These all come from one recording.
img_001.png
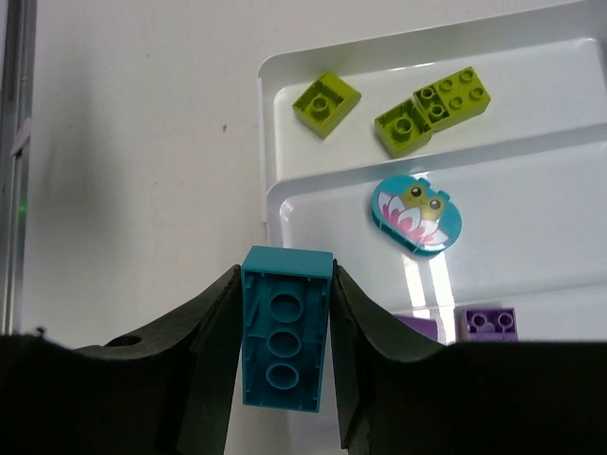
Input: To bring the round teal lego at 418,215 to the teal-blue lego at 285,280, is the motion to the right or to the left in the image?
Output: left
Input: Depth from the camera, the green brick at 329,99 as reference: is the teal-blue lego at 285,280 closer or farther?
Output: closer
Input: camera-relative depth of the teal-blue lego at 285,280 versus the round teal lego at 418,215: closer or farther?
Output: closer
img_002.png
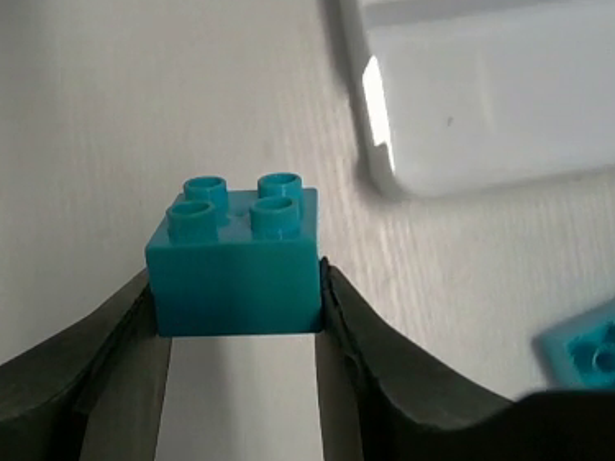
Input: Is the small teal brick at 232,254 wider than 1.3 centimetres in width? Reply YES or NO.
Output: YES
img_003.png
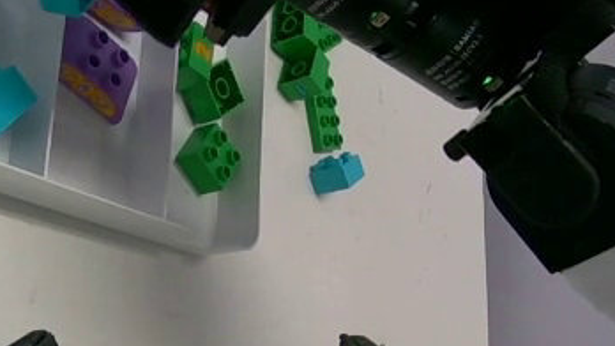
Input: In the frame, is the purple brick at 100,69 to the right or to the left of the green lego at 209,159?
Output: left
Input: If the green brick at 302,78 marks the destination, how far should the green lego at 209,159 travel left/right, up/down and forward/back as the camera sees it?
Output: 7.0 centimetres right, then 7.8 centimetres up, then 9.8 centimetres forward
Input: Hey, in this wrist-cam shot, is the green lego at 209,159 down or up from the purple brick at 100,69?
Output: down
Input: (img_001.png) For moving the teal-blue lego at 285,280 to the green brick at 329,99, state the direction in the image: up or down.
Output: up
